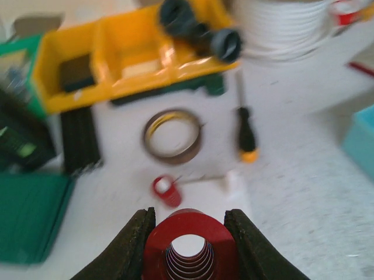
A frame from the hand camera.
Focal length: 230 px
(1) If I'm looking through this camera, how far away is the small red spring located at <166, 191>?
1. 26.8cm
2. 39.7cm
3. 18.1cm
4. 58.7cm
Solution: 1. 26.8cm
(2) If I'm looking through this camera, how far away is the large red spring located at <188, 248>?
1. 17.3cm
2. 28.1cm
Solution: 2. 28.1cm
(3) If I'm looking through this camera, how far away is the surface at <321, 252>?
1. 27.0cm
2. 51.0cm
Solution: 1. 27.0cm
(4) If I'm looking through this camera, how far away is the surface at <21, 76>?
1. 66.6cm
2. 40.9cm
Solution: 2. 40.9cm
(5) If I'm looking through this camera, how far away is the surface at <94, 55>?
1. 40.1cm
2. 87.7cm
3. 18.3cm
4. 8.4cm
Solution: 1. 40.1cm
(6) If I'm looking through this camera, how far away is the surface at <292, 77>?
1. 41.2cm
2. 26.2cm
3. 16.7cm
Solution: 1. 41.2cm
